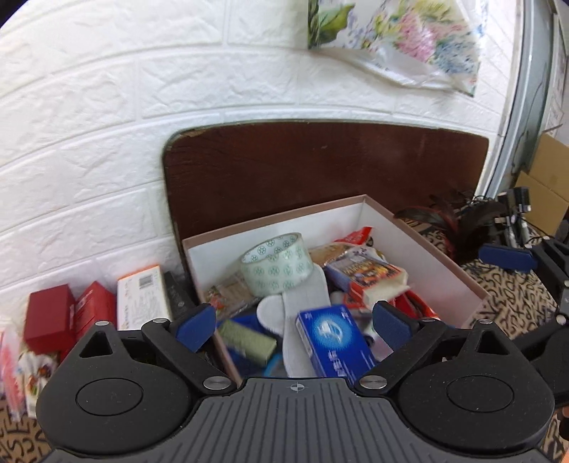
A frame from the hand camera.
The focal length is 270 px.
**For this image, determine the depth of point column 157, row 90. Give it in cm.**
21.7

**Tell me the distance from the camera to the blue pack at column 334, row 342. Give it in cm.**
24.1

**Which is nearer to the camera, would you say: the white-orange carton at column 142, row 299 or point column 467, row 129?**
white-orange carton at column 142, row 299

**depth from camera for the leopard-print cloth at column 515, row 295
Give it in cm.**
42.6

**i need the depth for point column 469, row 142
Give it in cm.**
56.1

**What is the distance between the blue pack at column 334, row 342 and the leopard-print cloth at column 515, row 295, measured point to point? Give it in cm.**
48.1

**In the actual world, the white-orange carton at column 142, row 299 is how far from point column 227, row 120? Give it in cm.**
23.5

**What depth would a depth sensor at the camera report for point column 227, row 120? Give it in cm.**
28.0

